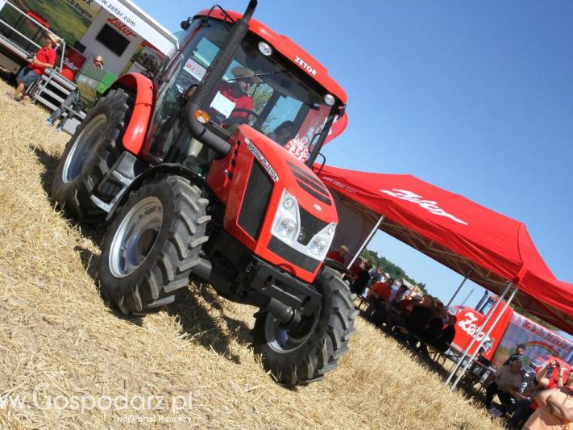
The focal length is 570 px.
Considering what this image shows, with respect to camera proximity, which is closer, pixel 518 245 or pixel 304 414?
pixel 304 414

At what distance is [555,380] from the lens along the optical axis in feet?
38.1

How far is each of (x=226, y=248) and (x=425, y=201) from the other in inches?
341

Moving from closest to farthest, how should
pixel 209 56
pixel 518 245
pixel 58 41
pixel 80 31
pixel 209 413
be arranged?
pixel 209 413 → pixel 209 56 → pixel 518 245 → pixel 58 41 → pixel 80 31

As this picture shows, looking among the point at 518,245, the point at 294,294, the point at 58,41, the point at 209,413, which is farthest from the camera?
the point at 58,41

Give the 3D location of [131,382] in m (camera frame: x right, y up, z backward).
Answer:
(-0.89, -0.97, -3.26)

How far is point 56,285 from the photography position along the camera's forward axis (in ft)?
12.6

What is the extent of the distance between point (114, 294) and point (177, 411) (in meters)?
1.10

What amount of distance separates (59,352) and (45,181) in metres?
3.52

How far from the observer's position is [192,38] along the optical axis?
5.18 metres

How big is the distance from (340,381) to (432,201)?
7.29 metres

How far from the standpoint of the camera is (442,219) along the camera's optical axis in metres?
10.9

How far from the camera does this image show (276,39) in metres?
4.67

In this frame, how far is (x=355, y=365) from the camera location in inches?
259

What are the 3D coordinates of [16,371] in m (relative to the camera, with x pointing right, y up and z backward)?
(-1.30, -0.75, -2.71)

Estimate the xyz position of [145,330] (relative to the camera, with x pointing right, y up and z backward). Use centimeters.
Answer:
(-101, -82, -405)

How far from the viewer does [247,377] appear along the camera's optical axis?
4.35m

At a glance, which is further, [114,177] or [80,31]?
[80,31]

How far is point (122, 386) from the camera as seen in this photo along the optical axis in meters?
3.17

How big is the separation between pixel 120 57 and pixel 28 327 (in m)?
17.6

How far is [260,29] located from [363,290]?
1087 cm

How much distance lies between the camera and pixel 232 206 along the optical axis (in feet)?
13.7
